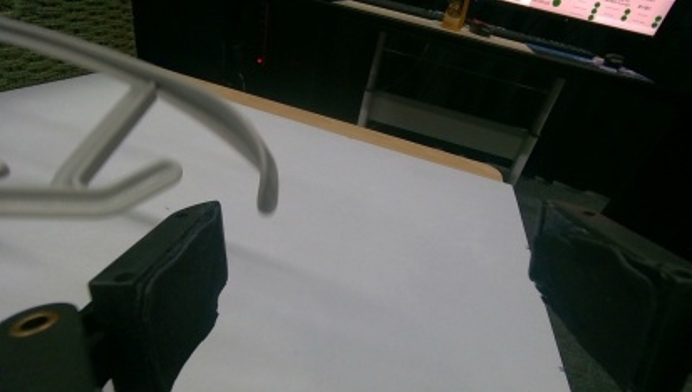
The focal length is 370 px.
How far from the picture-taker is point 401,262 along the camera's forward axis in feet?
0.90

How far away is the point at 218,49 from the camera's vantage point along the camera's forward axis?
5.646 feet

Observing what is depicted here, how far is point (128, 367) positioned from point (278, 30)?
2026 millimetres

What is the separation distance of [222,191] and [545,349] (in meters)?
0.26

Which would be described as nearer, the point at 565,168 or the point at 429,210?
the point at 429,210

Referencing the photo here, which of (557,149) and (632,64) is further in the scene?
(557,149)

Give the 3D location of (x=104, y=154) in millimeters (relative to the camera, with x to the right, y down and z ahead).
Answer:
(-201, -34, 302)

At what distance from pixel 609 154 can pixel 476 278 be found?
2151 millimetres

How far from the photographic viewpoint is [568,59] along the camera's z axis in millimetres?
1088

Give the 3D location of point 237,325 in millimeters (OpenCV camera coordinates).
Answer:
(-60, 71, 200)

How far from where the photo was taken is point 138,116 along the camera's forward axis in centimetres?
36.9

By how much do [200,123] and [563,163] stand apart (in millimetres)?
2153

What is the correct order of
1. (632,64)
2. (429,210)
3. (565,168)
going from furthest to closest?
(565,168) → (632,64) → (429,210)

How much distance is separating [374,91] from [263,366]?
165.8 centimetres

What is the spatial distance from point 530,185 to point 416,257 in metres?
2.06

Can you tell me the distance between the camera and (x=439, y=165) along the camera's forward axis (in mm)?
437

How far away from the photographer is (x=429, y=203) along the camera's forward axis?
35.5 cm

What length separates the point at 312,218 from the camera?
29.7 cm

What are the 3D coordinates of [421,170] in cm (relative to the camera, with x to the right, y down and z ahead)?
(8.6, -3.0, 41.5)

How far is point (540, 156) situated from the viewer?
80.17 inches

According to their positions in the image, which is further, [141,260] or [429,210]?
[429,210]

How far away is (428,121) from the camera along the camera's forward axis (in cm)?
175.1

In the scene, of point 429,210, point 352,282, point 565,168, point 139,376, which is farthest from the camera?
point 565,168
